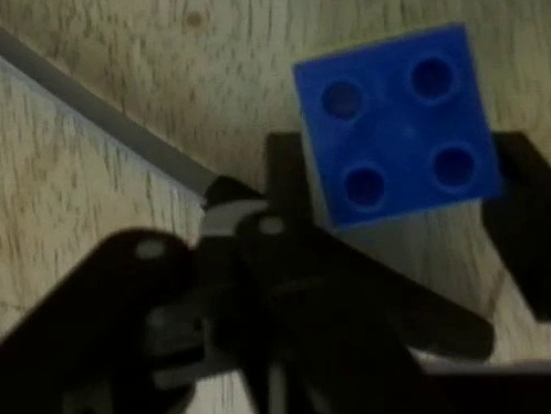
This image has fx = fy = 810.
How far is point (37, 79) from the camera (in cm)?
19.1
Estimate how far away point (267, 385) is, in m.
0.11
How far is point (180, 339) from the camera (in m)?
0.12
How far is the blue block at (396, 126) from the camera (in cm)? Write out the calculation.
Real size ≈ 3.2 cm
Opposite edges: (377, 42), (416, 213)
Size in the image = √((416 − 377)² + (213 − 42)²) = 175 px
Distance = focal length × real size / size in the image = 810 × 3.2 / 175 = 14.8 cm
